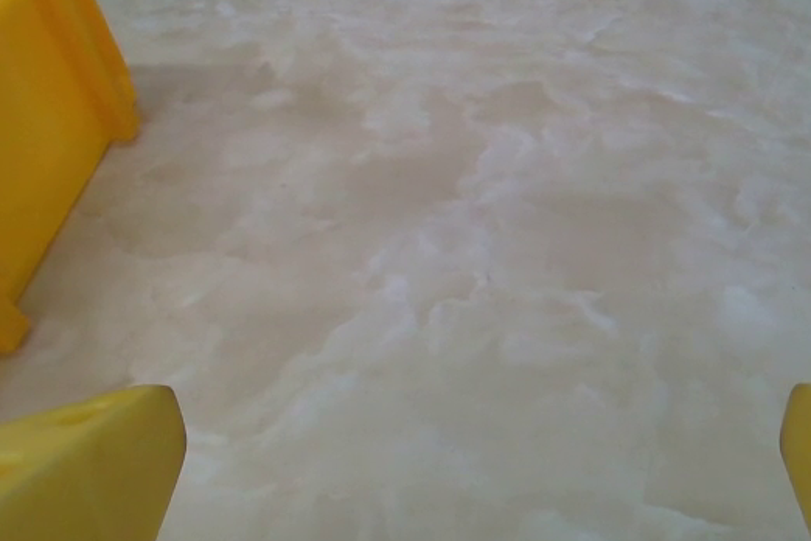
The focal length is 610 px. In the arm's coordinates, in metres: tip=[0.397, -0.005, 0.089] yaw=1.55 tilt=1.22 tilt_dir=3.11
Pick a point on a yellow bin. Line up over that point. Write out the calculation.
Yellow bin: pixel (58, 89)
Going straight down, the gripper lands: below the picture
Gap right in the picture ≈ -0.139 m
Gap up in the picture ≈ 0.122 m
Picture right, in the arm's axes = (cos(yaw), sin(yaw)) = (cos(1.55), sin(1.55)) = (0.021, 1.000)
Picture up, in the arm's axes = (-sin(yaw), cos(yaw)) = (-1.000, 0.021)
Move = gap right × picture right + gap up × picture up = -0.139 × (0.021, 1.000) + 0.122 × (-1.000, 0.021) = (-0.125, -0.136) m
Target = tip + move = (0.397, -0.005) + (-0.125, -0.136) = (0.272, -0.141) m
Length of the move = √((-0.125)² + (-0.136)²) = 0.185 m
Lined up already (within 0.02 m)? 0.185 ≥ 0.02, so no
